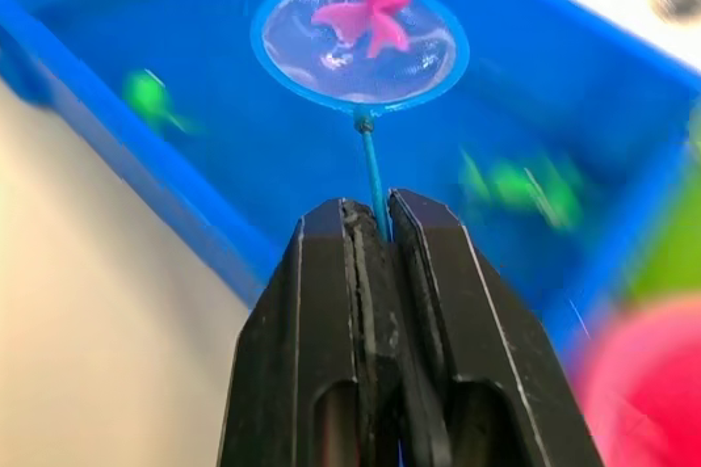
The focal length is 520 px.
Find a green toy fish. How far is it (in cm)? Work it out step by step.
Location: (549, 189)
Edge pixels: (461, 184), (577, 197)
Apparent size = sqrt((577 - 461)^2 + (197 - 184)^2) = 117 px
True size ≈ 5.4 cm
Distance = focal length * true size / apparent size = 520 * 5.4 / 117 = 24.0 cm
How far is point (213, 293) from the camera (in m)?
0.212
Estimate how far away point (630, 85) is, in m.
0.221
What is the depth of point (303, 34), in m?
0.181
